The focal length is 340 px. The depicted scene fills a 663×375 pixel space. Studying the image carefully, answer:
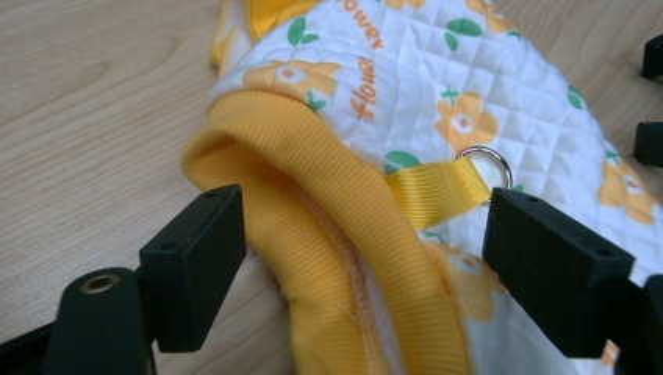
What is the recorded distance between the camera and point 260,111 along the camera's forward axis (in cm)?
10.5

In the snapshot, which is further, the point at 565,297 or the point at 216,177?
the point at 216,177

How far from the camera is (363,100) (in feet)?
0.37

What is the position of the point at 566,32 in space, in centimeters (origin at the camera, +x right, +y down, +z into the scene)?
(14.7, -9.8, 21.0)

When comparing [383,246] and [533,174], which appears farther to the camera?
[533,174]

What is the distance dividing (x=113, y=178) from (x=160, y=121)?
0.099 feet

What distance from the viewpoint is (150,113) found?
5.62 inches

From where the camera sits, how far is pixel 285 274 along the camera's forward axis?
10.9 centimetres

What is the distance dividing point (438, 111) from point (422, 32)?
0.116 feet

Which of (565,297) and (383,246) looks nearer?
(565,297)

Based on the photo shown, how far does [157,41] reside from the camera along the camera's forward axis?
0.525 ft

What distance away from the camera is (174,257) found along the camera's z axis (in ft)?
0.21

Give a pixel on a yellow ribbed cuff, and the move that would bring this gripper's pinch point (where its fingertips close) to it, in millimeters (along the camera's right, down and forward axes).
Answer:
(329,227), offset (-10, 6, -2)

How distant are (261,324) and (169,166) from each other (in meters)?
0.07

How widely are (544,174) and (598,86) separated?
0.343 ft

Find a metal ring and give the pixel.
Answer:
[487, 160]

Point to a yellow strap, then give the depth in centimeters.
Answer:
(433,188), 10.8 centimeters

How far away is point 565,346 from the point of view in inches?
2.52

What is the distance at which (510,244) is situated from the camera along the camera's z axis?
0.08 meters

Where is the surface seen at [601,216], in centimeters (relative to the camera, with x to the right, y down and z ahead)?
(9.9, 1.0, 12.4)
